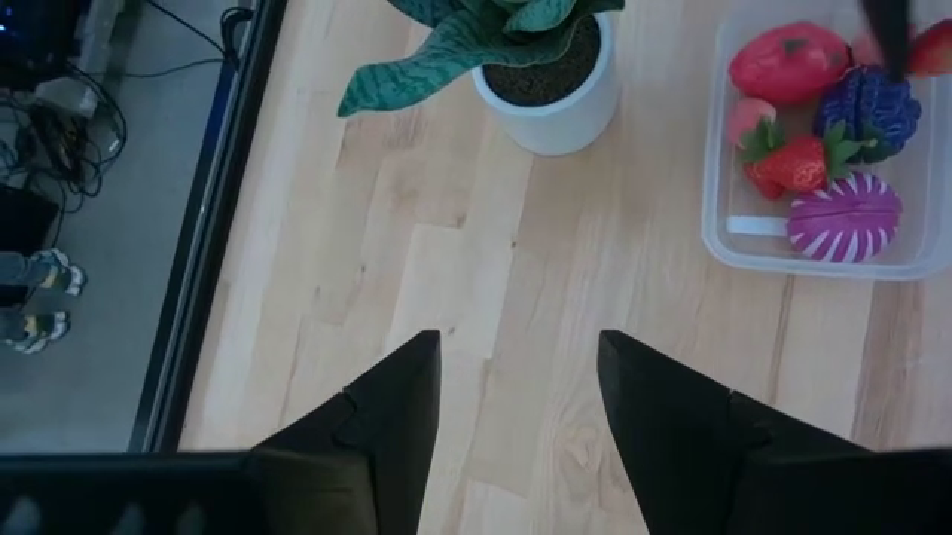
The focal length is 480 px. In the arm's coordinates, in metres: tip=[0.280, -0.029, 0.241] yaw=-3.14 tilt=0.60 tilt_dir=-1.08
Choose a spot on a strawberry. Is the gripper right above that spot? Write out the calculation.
Strawberry: pixel (930, 61)
Going straight down, the gripper lands at: (603, 355)
Gap right in the image ≈ 0.165 m
Gap up in the image ≈ 0.137 m
Image right, in the arm's axes = (cos(yaw), sin(yaw)) = (cos(-3.14), sin(-3.14)) = (-1.000, -0.002)
Image up, in the arm's axes = (-sin(yaw), cos(yaw)) = (0.002, -1.000)
Move = gap right × image right + gap up × image up = 0.165 × (-1.000, -0.002) + 0.137 × (0.002, -1.000) = (-0.165, -0.137) m
Goal = tip + move = (0.280, -0.029) + (-0.165, -0.137) = (0.115, -0.166) m
Length of the move = √((-0.165)² + (-0.137)²) = 0.214 m
Lined up (within 0.02 m)? 0.214 ≥ 0.02, so no
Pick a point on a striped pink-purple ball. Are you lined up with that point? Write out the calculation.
Striped pink-purple ball: pixel (844, 216)
Going straight down, the gripper lands at: (603, 355)
Gap right in the image ≈ 0.142 m
Gap up in the image ≈ 0.078 m
Image right, in the arm's axes = (cos(yaw), sin(yaw)) = (cos(-3.14), sin(-3.14)) = (-1.000, -0.002)
Image up, in the arm's axes = (-sin(yaw), cos(yaw)) = (0.002, -1.000)
Move = gap right × image right + gap up × image up = 0.142 × (-1.000, -0.002) + 0.078 × (0.002, -1.000) = (-0.142, -0.078) m
Goal = tip + move = (0.280, -0.029) + (-0.142, -0.078) = (0.138, -0.107) m
Length of the move = √((-0.142)² + (-0.078)²) = 0.162 m
Lined up (within 0.02 m)? 0.162 ≥ 0.02, so no
